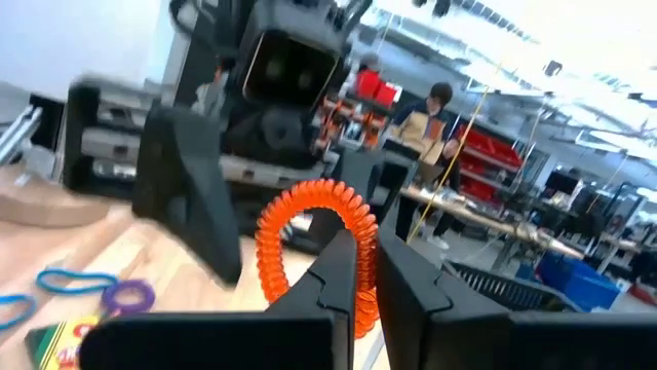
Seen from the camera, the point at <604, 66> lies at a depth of 4.14 m.
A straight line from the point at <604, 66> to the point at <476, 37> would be 1.59 m long.
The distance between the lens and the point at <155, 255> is 0.47 m.
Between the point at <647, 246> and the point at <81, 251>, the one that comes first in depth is the point at <81, 251>.
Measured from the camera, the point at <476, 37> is 4.45 m away.
